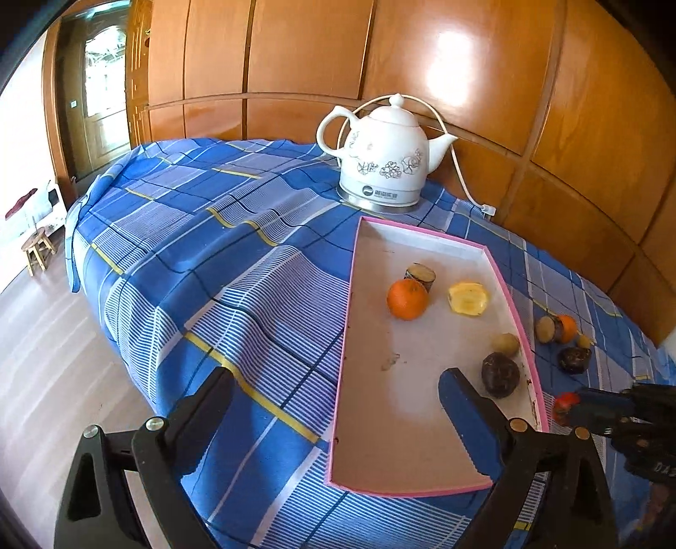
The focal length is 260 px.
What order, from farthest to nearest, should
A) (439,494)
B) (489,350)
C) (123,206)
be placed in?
(123,206) → (489,350) → (439,494)

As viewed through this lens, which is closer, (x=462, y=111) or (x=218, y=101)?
(x=462, y=111)

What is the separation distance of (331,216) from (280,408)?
28.1 cm

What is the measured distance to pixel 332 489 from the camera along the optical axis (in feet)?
0.49

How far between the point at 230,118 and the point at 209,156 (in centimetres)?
23.7

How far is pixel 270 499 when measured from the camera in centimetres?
14.3

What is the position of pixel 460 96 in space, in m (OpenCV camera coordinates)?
(0.254, -0.406, 0.368)

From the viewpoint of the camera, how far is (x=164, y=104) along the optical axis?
726 millimetres

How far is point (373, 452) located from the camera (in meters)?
0.16

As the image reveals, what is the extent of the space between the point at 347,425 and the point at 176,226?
35.8cm

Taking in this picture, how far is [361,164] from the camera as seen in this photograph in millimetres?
370

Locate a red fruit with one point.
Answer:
(564,404)

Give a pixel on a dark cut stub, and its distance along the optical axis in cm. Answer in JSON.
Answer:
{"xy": [421, 275], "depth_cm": 26.4}

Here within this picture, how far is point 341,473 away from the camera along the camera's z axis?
148 mm

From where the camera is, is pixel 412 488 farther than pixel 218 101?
No

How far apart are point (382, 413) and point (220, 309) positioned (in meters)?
0.18

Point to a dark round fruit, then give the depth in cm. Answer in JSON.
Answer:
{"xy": [500, 374], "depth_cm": 18.8}

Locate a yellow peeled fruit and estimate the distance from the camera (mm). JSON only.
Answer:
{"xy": [468, 299], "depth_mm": 260}

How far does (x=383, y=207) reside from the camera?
0.41 metres

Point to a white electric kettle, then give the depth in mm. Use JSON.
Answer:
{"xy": [382, 158], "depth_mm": 352}

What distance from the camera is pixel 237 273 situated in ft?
0.90

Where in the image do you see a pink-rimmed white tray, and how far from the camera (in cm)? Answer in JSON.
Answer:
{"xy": [423, 493], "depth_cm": 12.1}

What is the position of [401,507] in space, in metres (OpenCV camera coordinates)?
(0.048, 0.157, 0.139)
